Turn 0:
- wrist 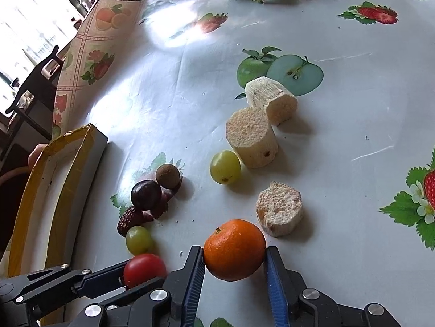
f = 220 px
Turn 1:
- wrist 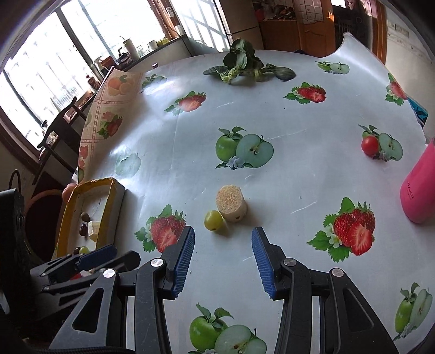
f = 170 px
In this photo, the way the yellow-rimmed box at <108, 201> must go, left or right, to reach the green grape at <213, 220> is right.
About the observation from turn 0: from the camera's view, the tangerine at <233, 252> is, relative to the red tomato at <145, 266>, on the right.
